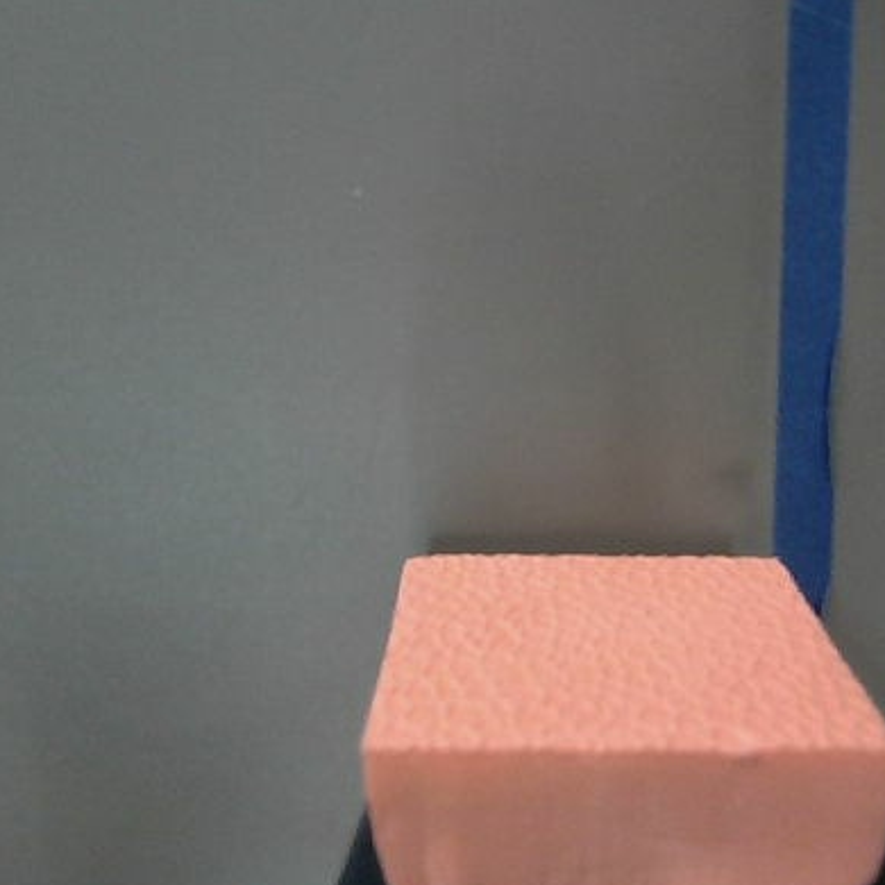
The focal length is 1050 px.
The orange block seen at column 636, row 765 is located 51 mm from the end effector's fingertips.
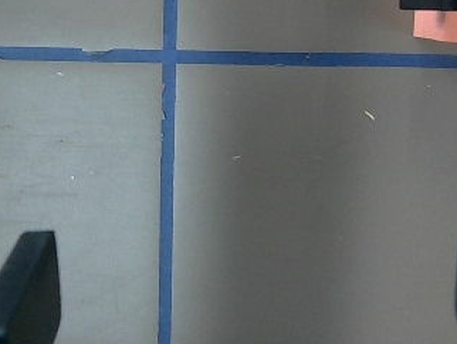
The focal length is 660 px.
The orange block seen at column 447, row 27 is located 297 mm from the end effector's fingertips.
